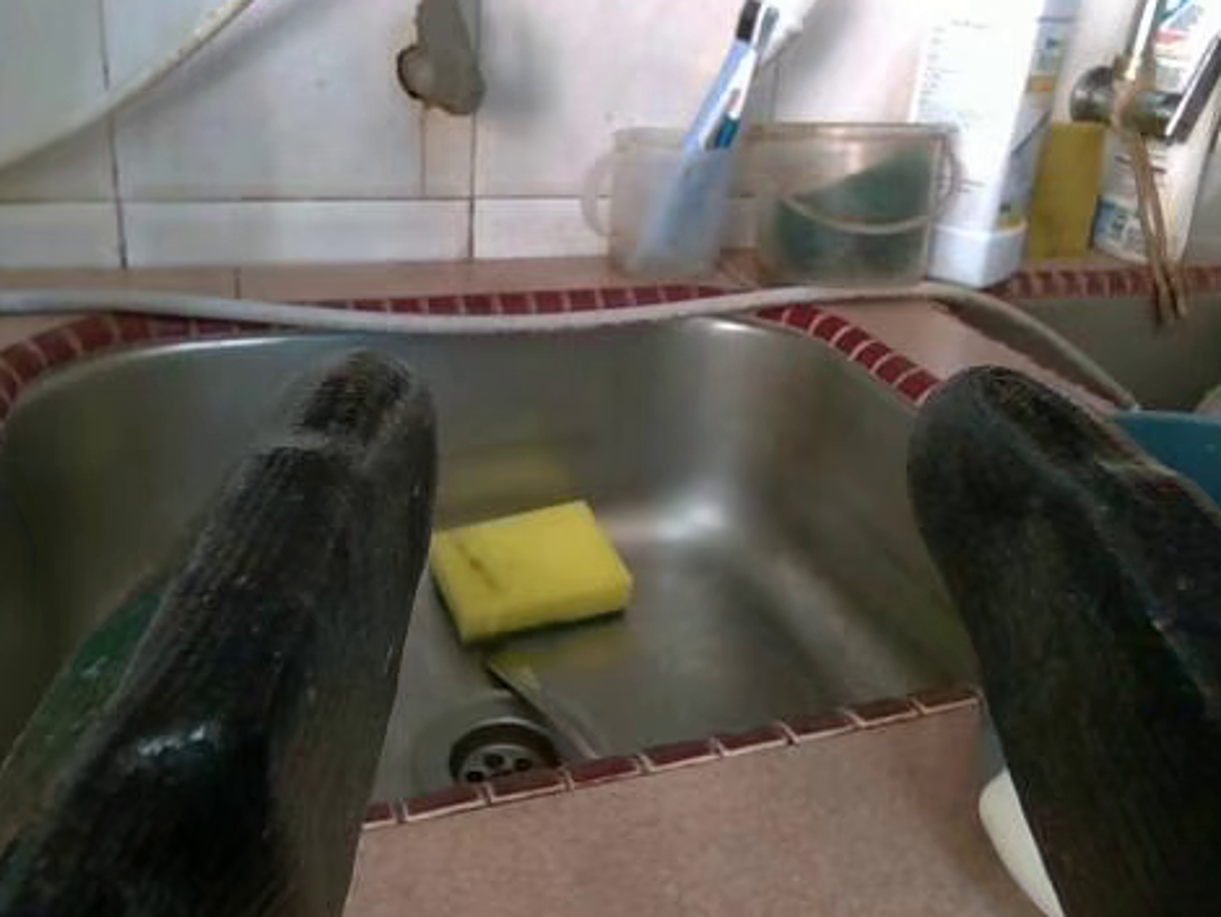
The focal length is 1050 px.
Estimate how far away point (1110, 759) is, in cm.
6.9
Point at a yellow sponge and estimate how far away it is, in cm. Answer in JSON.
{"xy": [523, 572], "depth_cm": 55.0}
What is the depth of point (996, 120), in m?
0.606
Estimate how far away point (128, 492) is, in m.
0.486
